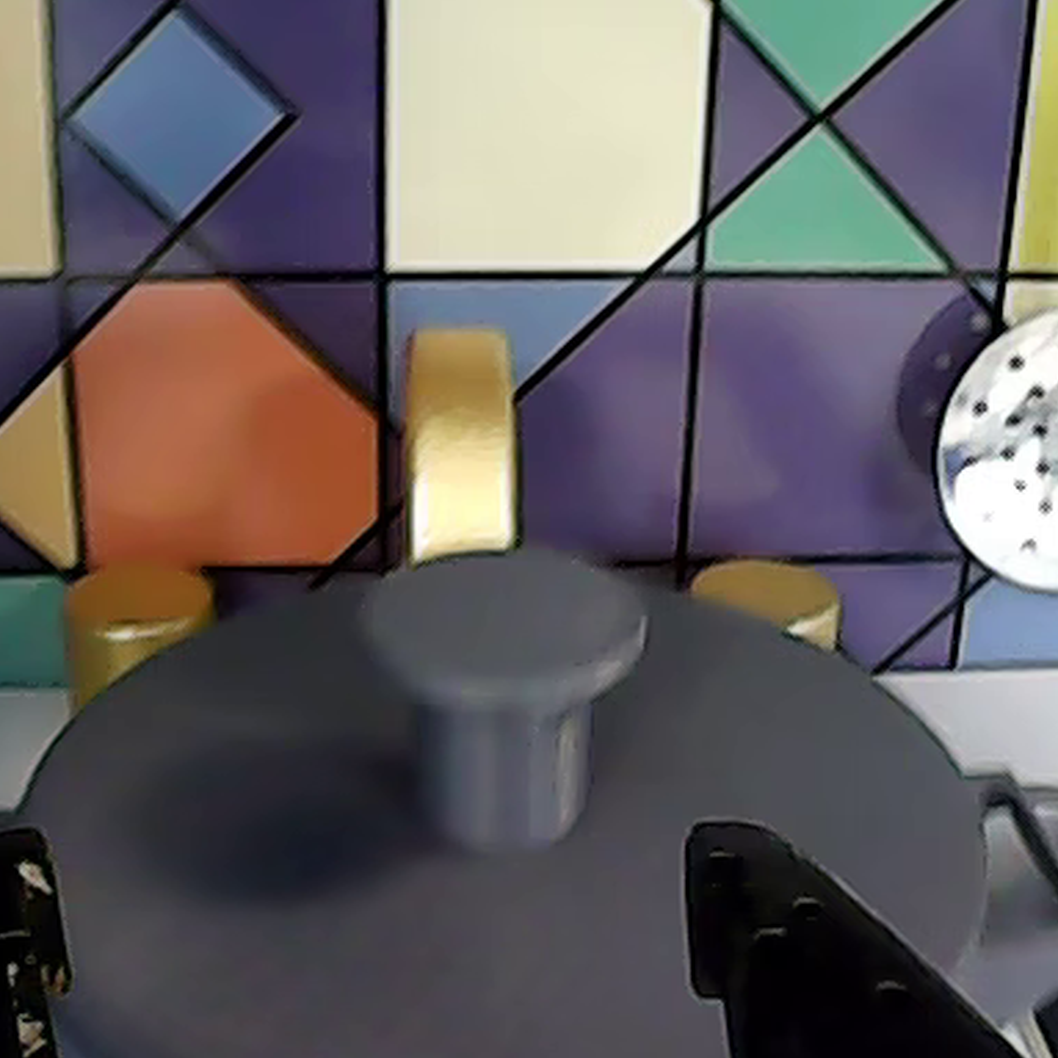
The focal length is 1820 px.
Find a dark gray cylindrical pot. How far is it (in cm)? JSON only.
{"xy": [1015, 871], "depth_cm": 20.6}
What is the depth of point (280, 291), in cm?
33.6
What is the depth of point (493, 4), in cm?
31.5
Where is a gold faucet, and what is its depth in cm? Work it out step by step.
Location: (462, 446)
Opposite edges: (401, 446), (515, 446)
Size in pixels = 515 - 401 = 114 px
Real size ≈ 1.7 cm
Distance = focal length · real size / size in pixels = 1820 · 1.7 / 114 = 27.1 cm
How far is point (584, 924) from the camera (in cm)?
17.3
